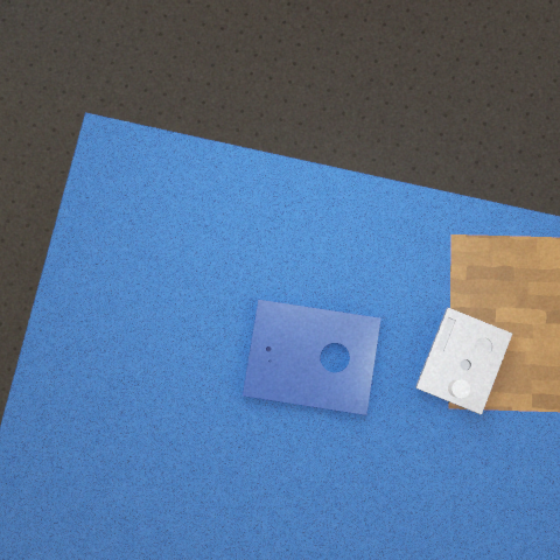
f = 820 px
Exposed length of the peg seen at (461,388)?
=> 0.047 metres
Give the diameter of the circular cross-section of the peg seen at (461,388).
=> 0.025 metres
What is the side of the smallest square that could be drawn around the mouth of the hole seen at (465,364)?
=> 0.016 metres
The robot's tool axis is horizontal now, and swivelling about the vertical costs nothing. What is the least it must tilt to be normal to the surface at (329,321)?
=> 90 deg
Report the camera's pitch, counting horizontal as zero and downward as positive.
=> 82 deg
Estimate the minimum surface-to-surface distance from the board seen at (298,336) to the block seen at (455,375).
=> 0.063 metres
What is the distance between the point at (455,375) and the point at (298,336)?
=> 0.230 metres
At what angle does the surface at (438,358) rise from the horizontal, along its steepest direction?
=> 0 deg
